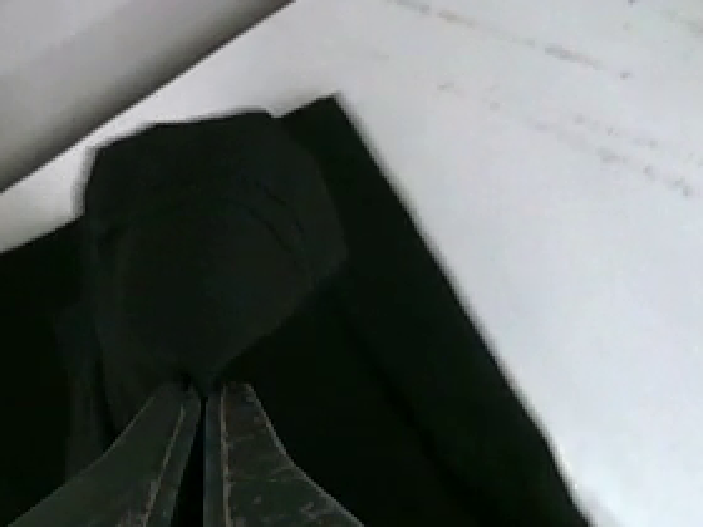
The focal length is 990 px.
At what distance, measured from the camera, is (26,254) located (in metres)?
0.350

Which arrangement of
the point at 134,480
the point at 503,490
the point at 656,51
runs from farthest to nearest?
1. the point at 656,51
2. the point at 503,490
3. the point at 134,480

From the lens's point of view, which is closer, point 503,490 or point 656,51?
point 503,490

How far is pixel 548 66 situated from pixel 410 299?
11.0 cm

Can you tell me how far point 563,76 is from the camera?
1.304 feet

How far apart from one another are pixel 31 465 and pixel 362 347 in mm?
127

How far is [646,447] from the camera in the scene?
377 millimetres

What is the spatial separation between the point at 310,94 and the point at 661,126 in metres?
0.139

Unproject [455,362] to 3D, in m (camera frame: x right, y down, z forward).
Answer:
(0.037, 0.037, 0.367)

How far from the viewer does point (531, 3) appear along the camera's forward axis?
40.0 centimetres

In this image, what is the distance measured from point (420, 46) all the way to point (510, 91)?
3.9 cm

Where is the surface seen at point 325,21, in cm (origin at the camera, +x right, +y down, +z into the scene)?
(-1.1, -9.4, 38.5)

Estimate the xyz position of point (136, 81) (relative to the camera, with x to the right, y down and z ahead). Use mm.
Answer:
(-83, -70, 374)

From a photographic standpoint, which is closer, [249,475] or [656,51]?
[249,475]

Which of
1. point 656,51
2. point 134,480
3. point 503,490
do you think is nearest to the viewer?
point 134,480

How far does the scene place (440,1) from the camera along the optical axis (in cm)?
39.4

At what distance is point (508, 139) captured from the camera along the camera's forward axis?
0.389 m

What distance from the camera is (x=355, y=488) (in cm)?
35.4

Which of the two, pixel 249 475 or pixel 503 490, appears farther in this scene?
pixel 503 490

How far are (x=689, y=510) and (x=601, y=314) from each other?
0.259 ft

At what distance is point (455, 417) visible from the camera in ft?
1.191

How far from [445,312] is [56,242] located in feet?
0.479

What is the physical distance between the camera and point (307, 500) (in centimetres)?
9.4
